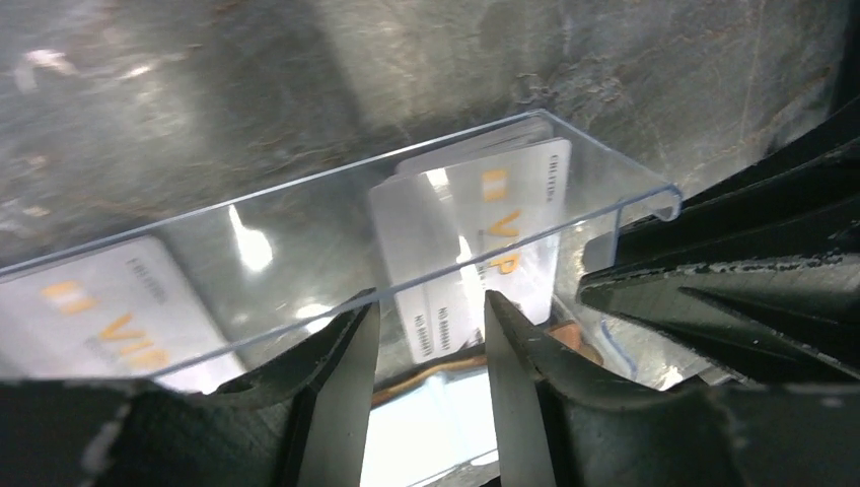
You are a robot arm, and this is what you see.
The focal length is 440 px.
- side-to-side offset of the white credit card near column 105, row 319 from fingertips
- Estimate: 10.8 cm left.
